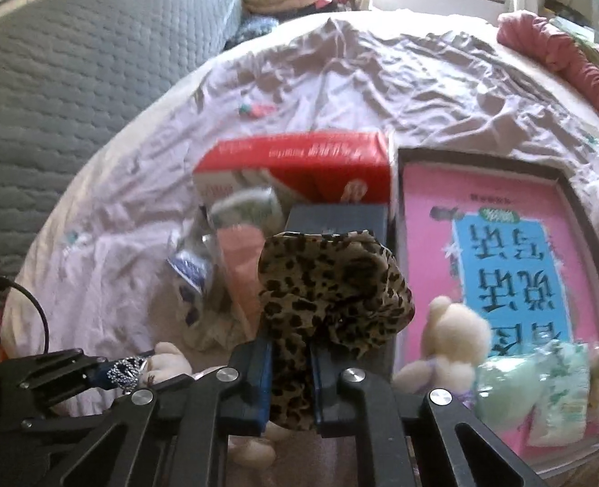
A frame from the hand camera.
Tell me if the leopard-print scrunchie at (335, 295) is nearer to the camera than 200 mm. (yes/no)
Yes.
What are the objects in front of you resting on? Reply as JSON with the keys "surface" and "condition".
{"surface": "pale fabric sheet", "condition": "wrinkled"}
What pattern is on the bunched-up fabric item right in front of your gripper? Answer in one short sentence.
It has a leopard print of dark spots on tan.
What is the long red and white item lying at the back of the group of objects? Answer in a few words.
A cardboard box
